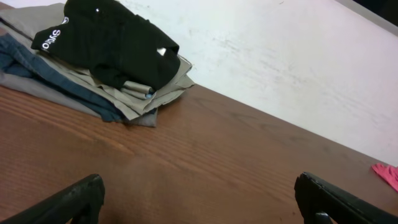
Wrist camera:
In this picture, the bluish garment seen at x=37, y=65 is left of the gripper or right? Use a full sentence. Answer: In the photo, the bluish garment seen at x=37, y=65 is found to the left of the gripper.
What is the forward (approach-axis) distance from the jaw tips to the bluish garment seen at x=37, y=65? Use a full sentence. Answer: The fingertips would come level with the bluish garment seen at x=37, y=65 after a forward move of 0.224 m.
